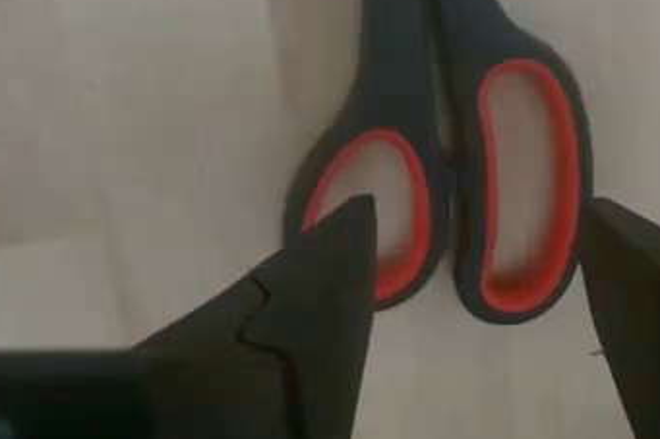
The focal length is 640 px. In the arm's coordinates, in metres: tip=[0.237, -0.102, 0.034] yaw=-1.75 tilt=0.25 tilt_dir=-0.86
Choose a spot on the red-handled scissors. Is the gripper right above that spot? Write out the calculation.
Red-handled scissors: pixel (450, 153)
Going straight down, the gripper lands at: (428, 185)
Gap right in the image ~ 0.006 m
Gap up in the image ~ 0.007 m
Image right, in the arm's axes = (cos(yaw), sin(yaw)) = (cos(-1.75), sin(-1.75)) = (-0.178, -0.984)
Image up, in the arm's axes = (-sin(yaw), cos(yaw)) = (0.984, -0.178)
Move = gap right * image right + gap up * image up = 0.006 * (-0.178, -0.984) + 0.007 * (0.984, -0.178) = (0.006, -0.007) m
Target = tip + move = (0.237, -0.102) + (0.006, -0.007) = (0.243, -0.109) m
Distance to move = sqrt(0.006**2 + (-0.007)**2) = 0.009 m
Lined up (within 0.02 m)? 0.009 < 0.02, so yes
